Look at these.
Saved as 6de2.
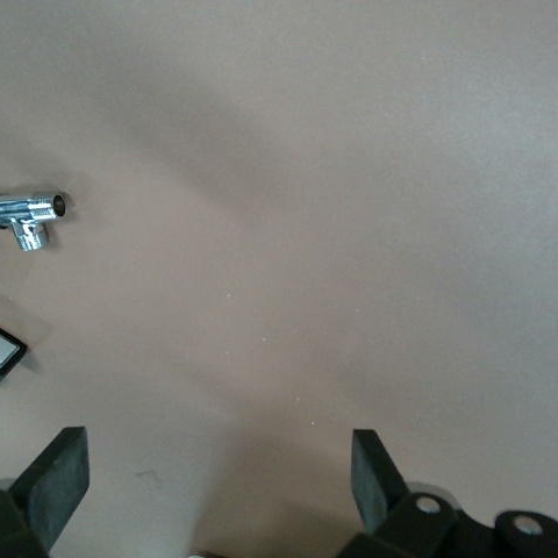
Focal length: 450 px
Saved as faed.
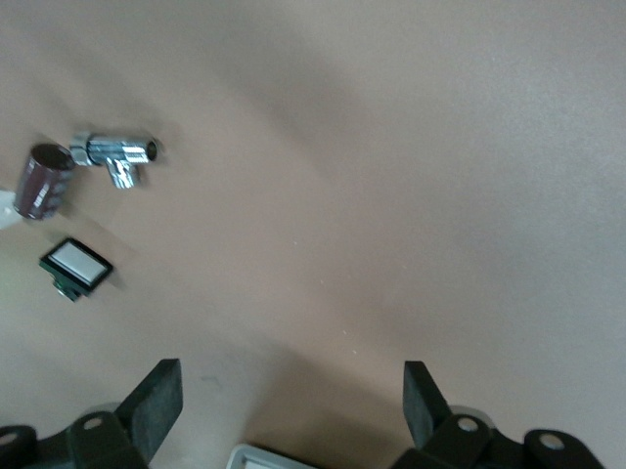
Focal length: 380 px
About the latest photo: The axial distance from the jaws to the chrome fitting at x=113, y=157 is 117 mm.
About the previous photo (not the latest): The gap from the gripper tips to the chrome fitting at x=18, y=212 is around 216 mm.
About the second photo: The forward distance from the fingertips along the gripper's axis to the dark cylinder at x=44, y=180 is 130 mm.
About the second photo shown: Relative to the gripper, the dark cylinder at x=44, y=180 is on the left.
